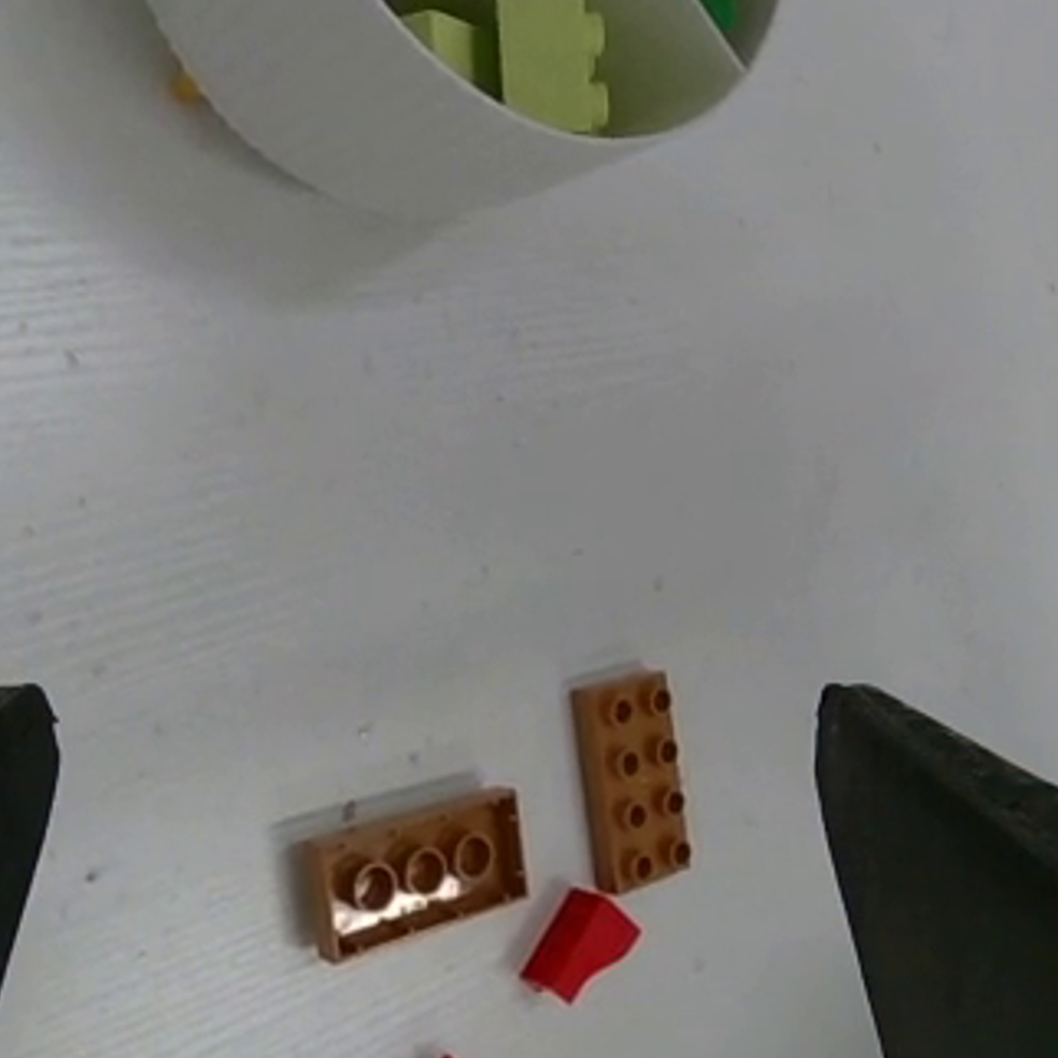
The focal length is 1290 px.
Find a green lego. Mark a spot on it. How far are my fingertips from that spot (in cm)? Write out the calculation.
Where the fingertips would meet: pixel (425, 714), depth ≈ 14.9 cm
Green lego: pixel (550, 37), depth ≈ 28.1 cm
Forward = object depth − fingertip depth = 28.1 − 14.9 = 13.2 cm
Right of the fingertips ≈ 2.2 cm
Down from the fingertips ≈ -13.4 cm
Total distance = √(forward² + right² + down²) = √(13.2² + 2.2² + (-13.4)²) = 18.9 cm
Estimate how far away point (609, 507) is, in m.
0.400
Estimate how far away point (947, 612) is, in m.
0.502
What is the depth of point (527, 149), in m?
0.271
